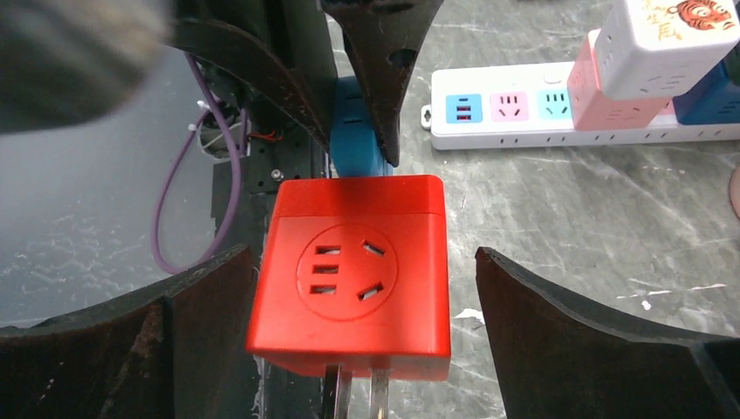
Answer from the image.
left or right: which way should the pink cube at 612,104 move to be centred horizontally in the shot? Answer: Left.
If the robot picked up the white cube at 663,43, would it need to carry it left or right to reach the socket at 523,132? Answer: Left.
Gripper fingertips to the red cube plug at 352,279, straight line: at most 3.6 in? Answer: Yes.
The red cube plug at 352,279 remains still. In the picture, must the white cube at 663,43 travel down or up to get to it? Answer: Down.
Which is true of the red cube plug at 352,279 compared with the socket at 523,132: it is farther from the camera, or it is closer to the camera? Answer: Closer.
